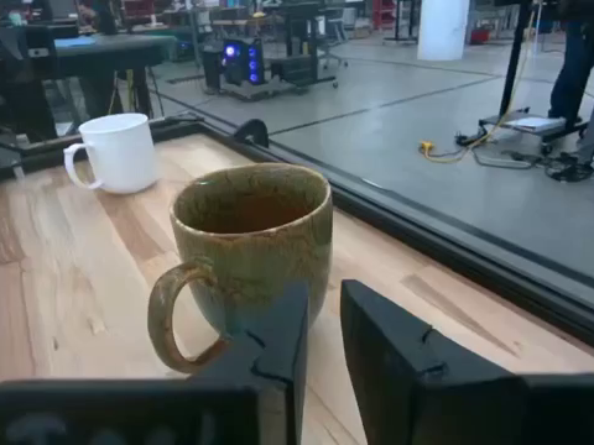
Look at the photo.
Could you tell me how far apart the point at (133, 165) and the point at (468, 76) really are, in millimetres? Use a full sentence. Answer: The point at (468, 76) lies at a distance from the point at (133, 165) of about 5676 mm.
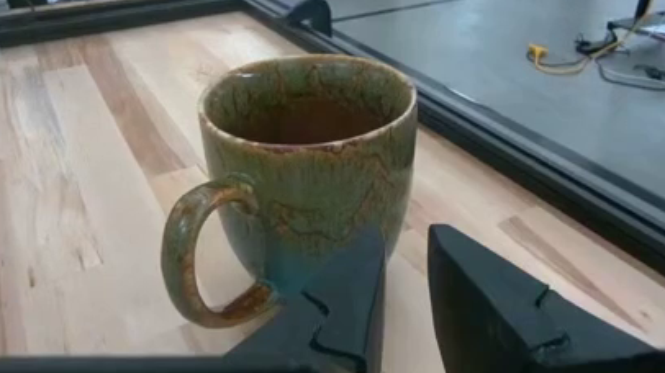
Could you tell me how far apart the point at (651, 126) and the point at (166, 59) really are, in millimetres? Use a full sentence. Answer: The point at (166, 59) lies at a distance from the point at (651, 126) of about 2441 mm.
